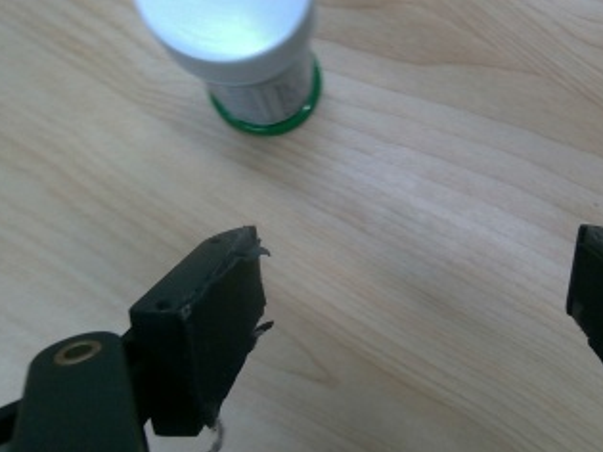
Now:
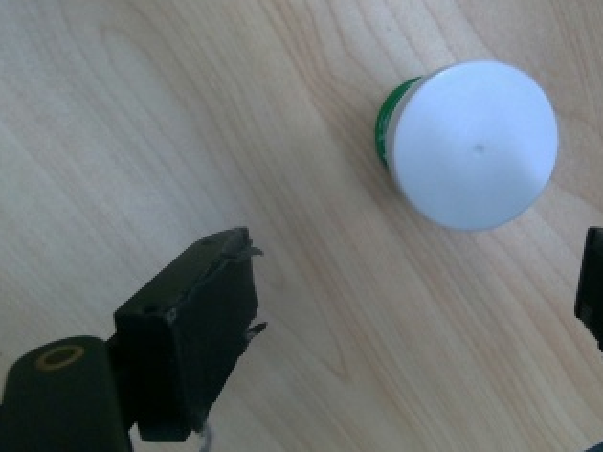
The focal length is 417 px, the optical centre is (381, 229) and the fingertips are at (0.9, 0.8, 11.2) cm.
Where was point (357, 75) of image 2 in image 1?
[172, 70]
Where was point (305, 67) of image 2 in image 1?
[124, 87]
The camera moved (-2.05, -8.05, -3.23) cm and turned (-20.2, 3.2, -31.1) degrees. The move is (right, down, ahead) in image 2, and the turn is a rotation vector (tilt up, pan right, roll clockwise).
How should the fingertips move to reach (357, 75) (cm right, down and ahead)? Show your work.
In image 1: (172, 70)
Lens distortion: small
Corrected for the turn = (172, 70) rotated by (20.2, -3.2, 31.1) degrees = (273, -271)
Shift in y = -271 - 75 = -346 px
Pixels from centre = -271 - 229 = -500 px
Depth = (focal length × move down - pixels from centre × move ahead) / shift = (417 × (-8.05) - (-500) × (-3.23)) / (-346) = (-3356.85 - 1615) / (-346) = -4971.85 / (-346) = 14.4 cm
Right of the camera = (x - centre x) × depth / focal length = (357 - 381) × 14.4 / 417 = -0.8 cm
Down from the camera = (y - centre y) × depth / focal length = (75 - 229) × 14.4 / 417 = -5.3 cm
Offset = (right, down, depth) - fingertips = (-0.8, -5.3, 14.4) - (0.9, 0.8, 11.2) = (-1.7, -6.1, 3.2) cm
If I closed now, would that point be between the fingertips? no
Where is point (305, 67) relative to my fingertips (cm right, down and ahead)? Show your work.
In image 1: (124, 87)
Lens distortion: small
Corrected for the turn = (124, 87) rotated by (20.2, -3.2, 31.1) degrees = (206, -288)
Shift in y = -288 - 67 = -355 px
Pixels from centre = -288 - 229 = -517 px
Depth = (focal length × move down - pixels from centre × move ahead) / shift = (417 × (-8.05) - (-517) × (-3.23)) / (-355) = (-3356.85 - 1669.91) / (-355) = -5026.76 / (-355) = 14.2 cm
Right of the camera = (x - centre x) × depth / focal length = (305 - 381) × 14.2 / 417 = -2.6 cm
Down from the camera = (y - centre y) × depth / focal length = (67 - 229) × 14.2 / 417 = -5.5 cm
Offset = (right, down, depth) - fingertips = (-2.6, -5.5, 14.2) - (0.9, 0.8, 11.2) = (-3.5, -6.3, 3.0) cm
If I closed now, would that point be between the fingertips? no
